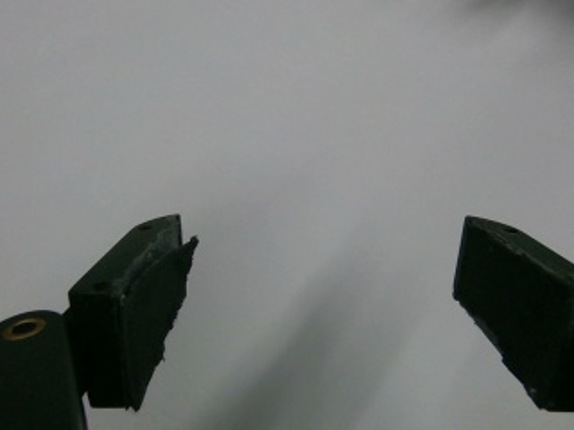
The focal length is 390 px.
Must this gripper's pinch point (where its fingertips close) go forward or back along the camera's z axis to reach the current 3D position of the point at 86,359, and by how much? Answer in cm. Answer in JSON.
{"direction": "back", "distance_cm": 4.4}

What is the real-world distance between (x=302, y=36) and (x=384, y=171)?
12.9 cm

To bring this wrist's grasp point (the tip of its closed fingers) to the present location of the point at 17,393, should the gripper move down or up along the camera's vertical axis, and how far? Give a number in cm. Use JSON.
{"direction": "down", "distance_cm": 1.7}

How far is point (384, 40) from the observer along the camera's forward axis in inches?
11.37

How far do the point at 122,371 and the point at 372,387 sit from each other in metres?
0.114

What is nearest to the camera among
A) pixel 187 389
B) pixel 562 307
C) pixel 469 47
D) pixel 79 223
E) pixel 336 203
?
pixel 562 307

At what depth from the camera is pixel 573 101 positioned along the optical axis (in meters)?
0.274

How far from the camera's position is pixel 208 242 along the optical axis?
18.2cm

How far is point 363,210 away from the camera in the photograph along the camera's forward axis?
0.663 feet

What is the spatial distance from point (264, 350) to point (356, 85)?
0.592 feet

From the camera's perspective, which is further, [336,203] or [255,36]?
[255,36]

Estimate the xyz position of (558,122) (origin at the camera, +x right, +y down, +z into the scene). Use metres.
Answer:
(0.183, -0.062, 0.259)

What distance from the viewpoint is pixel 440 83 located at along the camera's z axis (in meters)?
0.268

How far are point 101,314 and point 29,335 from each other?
0.011 m

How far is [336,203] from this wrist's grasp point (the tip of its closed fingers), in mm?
92

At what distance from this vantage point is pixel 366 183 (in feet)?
0.697

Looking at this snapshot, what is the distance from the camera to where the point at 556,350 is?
6.9 cm

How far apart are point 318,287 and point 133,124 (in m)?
0.136

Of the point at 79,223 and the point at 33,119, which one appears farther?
the point at 33,119

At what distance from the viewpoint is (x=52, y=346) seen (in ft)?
0.199

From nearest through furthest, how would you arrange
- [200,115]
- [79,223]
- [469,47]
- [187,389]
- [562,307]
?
1. [562,307]
2. [187,389]
3. [79,223]
4. [200,115]
5. [469,47]

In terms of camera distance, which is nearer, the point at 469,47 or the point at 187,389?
the point at 187,389

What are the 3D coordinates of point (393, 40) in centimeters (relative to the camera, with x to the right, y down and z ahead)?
(8.0, -13.1, 29.0)

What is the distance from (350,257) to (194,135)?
109mm

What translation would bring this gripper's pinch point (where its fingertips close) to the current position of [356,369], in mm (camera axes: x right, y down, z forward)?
(18, 56, 45)

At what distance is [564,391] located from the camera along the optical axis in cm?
7.0

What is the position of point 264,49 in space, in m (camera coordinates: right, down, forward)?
(-0.015, -0.114, 0.268)
